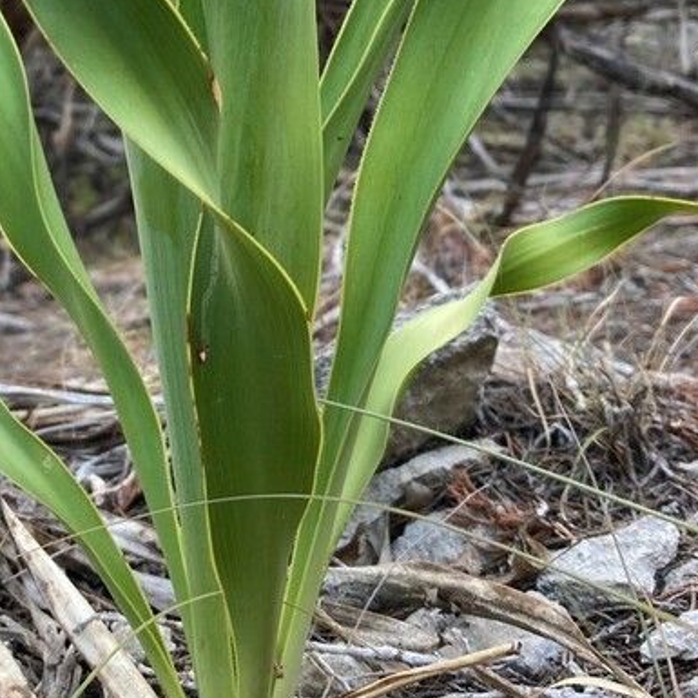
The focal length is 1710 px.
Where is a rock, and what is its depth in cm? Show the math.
Location: (403, 494)
Edge pixels: (338, 550), (488, 439)
Size in pixels = √((488 - 338)² + (550 - 439)²) = 187 px
Physical size ≈ 8.4 cm
Depth = focal length · physical size / size in pixels = 1710 · 8.4 / 187 = 76.8 cm
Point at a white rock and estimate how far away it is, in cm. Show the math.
Location: (611, 564)
Edge pixels: (541, 591), (678, 537)
Size in pixels = √((678 - 541)² + (591 - 537)²) = 147 px
Physical size ≈ 6.0 cm
Depth = focal length · physical size / size in pixels = 1710 · 6.0 / 147 = 69.8 cm
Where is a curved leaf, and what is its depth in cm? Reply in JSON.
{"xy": [35, 477], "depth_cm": 59.4}
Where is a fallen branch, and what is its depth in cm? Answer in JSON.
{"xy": [675, 87], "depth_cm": 143.1}
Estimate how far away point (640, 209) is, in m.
0.566
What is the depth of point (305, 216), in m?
0.547
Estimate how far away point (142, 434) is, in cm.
60.5
